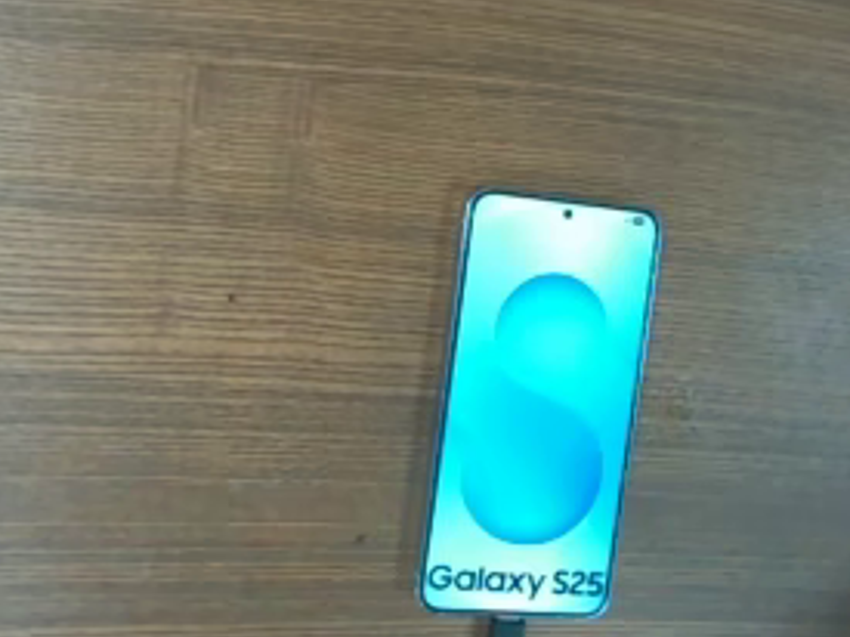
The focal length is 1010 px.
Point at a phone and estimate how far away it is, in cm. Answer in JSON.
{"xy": [561, 255], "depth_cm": 34.4}
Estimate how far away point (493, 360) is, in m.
0.342
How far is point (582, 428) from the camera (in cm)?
34.9
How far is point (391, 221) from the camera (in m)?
0.339
